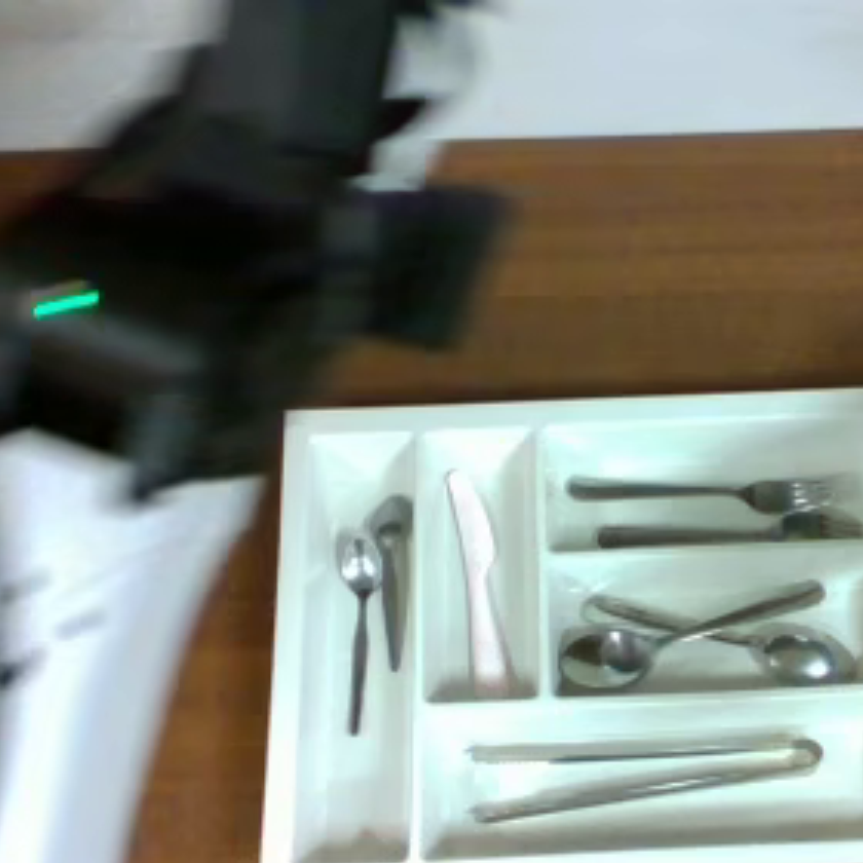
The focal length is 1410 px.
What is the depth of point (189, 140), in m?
0.400
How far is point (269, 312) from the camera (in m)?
0.372
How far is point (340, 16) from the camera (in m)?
0.399
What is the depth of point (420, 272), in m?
0.540
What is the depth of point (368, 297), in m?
0.543
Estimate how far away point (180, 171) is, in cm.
40.5
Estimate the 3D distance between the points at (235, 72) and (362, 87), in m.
0.039
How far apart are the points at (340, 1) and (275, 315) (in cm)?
9.7
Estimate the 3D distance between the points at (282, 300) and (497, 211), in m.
0.196
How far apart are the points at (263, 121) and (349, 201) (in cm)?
8.6
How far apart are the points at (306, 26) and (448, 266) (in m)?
0.179
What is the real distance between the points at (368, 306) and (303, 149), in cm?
13.9
